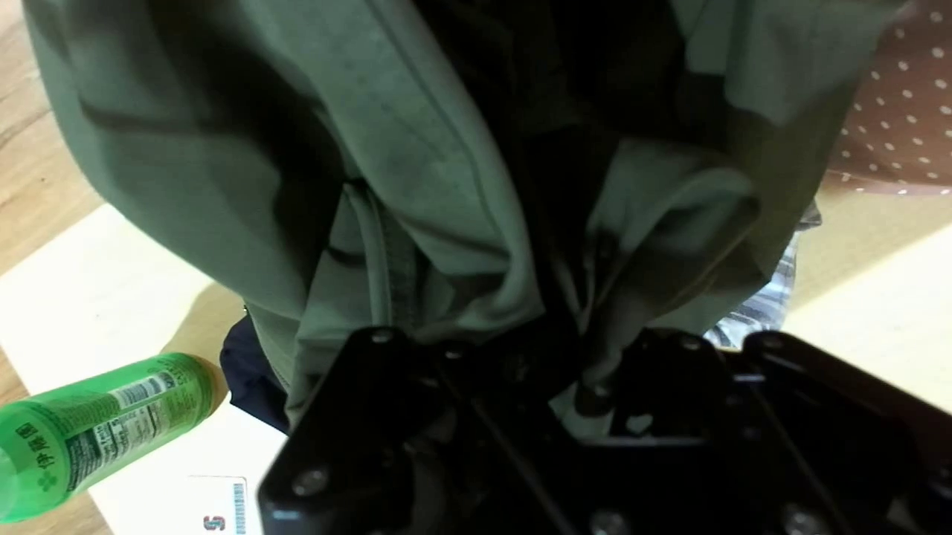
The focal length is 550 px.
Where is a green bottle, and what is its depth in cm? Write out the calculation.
Position in the image: (111, 431)
Endpoints: (88, 378), (118, 470)
Span in the image = sqrt((118 - 88)^2 + (470 - 378)^2) = 97 px
Physical span ≈ 6.4 cm
Distance = focal length * physical span / span in the image = 550 * 6.4 / 97 = 36.3 cm
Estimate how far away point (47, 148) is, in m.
0.962
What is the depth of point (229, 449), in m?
0.459
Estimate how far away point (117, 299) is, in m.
0.463
